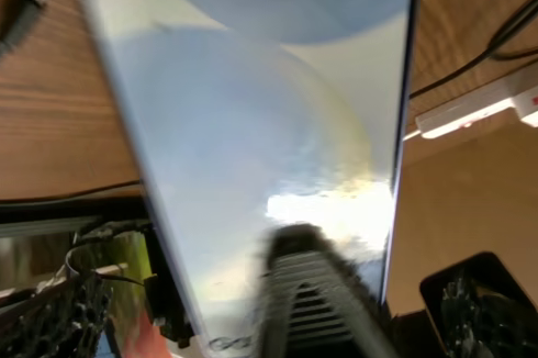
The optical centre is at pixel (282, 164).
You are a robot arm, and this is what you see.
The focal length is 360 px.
Work out the vector from the gripper's fingertips to the white adaptor, giving x, y, z in mm along the camera axes x right, y down, z forward. Answer: 256, -107, 257
how far away is the phone from the gripper's fingertips in x, y and z? use mm and camera axes x right, y down, z forward, measuring from the fingertips. Answer: -5, -59, -13
